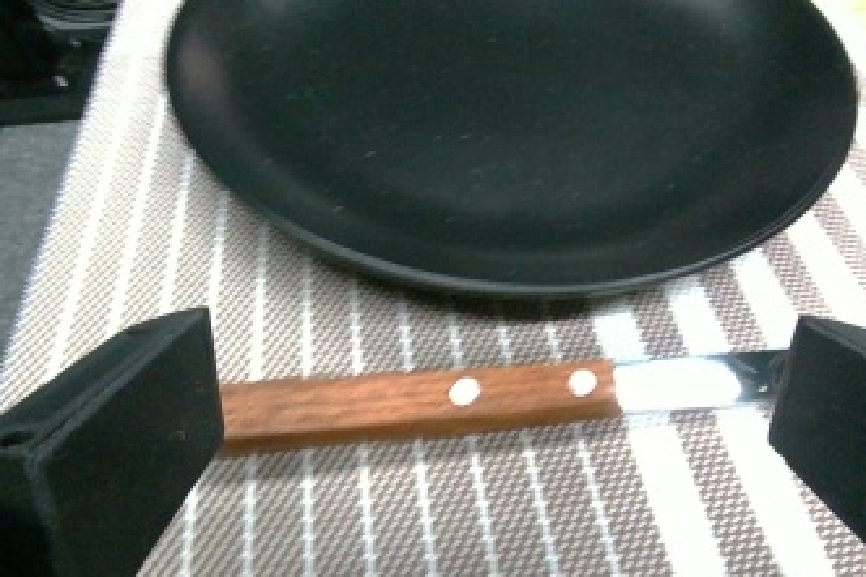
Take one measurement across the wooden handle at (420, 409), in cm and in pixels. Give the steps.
Physical span ≈ 1.4 cm
Edge pixels: (417, 372), (423, 435)
Span in the image = √((423 - 417)² + (435 - 372)²) = 63 px
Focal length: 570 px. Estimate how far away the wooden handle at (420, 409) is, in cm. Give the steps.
Depth = focal length × physical span / span in the image = 570 × 1.4 / 63 = 12.7 cm
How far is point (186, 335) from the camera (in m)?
0.079
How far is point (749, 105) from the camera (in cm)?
18.5
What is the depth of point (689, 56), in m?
0.203
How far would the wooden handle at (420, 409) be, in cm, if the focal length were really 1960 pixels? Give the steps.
Depth = focal length × physical span / span in the image = 1960 × 1.4 / 63 = 43.6 cm
